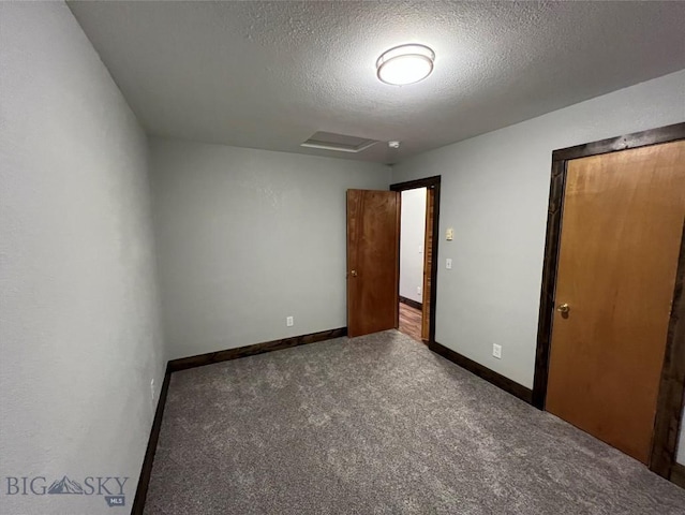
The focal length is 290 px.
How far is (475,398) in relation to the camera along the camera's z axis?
2.46 meters

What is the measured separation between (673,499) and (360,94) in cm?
290

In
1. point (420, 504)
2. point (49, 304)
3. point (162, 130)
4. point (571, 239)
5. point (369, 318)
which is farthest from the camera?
point (369, 318)

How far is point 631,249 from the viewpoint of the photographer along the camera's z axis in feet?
5.83

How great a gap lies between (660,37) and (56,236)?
252 cm

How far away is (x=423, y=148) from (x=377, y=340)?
2.40m

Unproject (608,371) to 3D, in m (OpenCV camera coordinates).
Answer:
(1.79, 0.77, 1.93)

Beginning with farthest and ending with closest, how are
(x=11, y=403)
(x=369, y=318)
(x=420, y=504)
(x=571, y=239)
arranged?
(x=369, y=318) → (x=571, y=239) → (x=420, y=504) → (x=11, y=403)

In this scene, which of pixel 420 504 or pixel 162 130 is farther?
pixel 162 130

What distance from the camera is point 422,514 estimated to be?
149cm

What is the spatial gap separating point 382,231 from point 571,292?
86.0 inches

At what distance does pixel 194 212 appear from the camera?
2.89 metres

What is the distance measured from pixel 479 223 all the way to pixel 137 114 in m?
3.00

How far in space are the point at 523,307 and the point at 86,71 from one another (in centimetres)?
311

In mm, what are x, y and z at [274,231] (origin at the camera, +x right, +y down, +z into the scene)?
(-785, -306, 3309)

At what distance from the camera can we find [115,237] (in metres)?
1.48

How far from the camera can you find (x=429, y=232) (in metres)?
3.68

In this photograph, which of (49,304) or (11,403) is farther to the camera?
(49,304)

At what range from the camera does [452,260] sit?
3.07m

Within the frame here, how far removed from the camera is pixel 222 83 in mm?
1656

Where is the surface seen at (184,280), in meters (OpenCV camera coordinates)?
(-1.61, 0.24, 2.92)

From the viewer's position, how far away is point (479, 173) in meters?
2.71

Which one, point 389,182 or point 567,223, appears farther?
point 389,182
